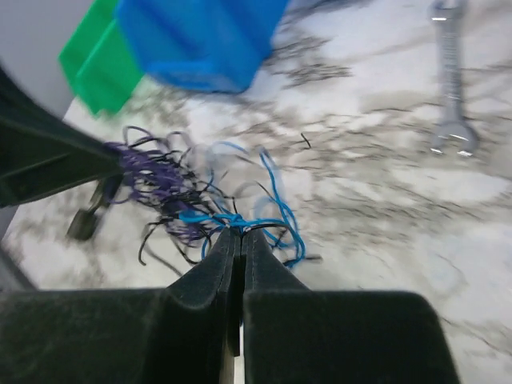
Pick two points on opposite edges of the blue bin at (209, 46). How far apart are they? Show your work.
Physical size ≈ 16.9 cm
Edges: (130, 46), (270, 46)
Size in pixels = 270 − 130 = 140 px
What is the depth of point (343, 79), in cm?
30.5
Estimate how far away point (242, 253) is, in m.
0.107
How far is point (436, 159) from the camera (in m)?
0.238
